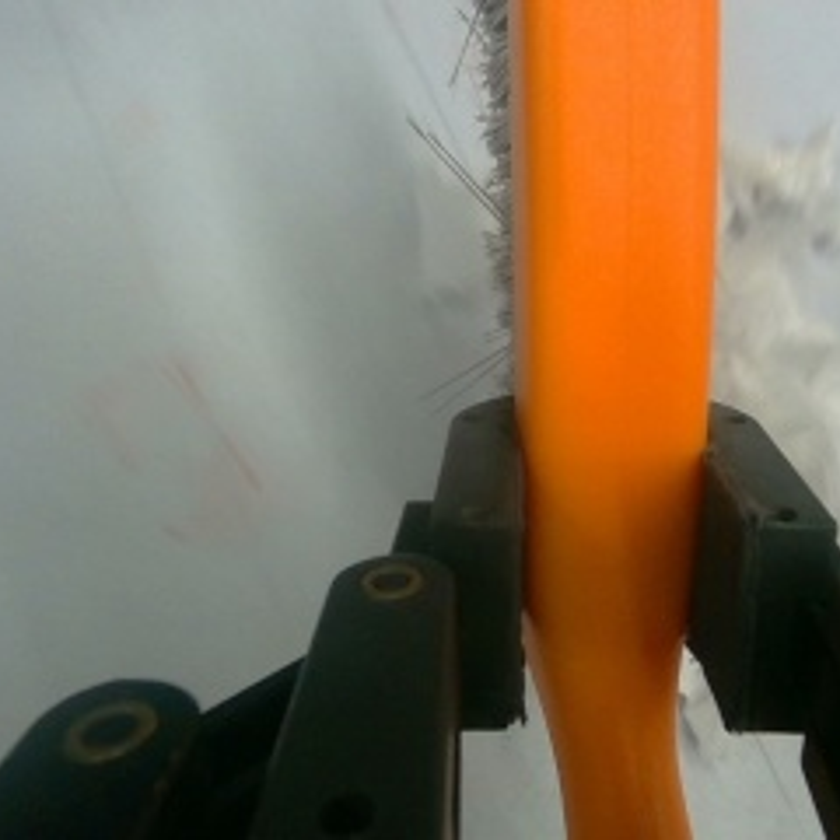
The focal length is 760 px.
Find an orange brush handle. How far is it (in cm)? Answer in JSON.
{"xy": [610, 61], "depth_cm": 8.0}
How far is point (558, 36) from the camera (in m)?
0.080
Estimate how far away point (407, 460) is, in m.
0.197
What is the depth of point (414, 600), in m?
0.069
